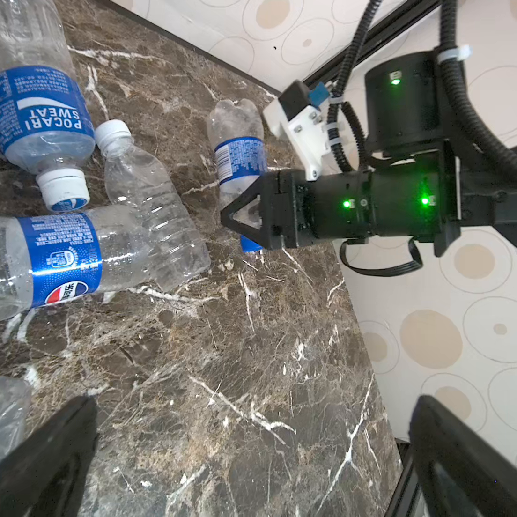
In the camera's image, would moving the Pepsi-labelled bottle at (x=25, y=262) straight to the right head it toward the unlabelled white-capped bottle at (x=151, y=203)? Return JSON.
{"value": "yes"}
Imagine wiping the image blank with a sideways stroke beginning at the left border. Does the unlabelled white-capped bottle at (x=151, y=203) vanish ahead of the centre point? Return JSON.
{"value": "yes"}
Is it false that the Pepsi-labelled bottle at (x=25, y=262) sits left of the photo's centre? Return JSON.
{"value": "no"}
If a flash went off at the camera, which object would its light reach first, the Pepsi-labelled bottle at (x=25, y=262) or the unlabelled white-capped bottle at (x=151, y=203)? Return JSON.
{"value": "the Pepsi-labelled bottle"}
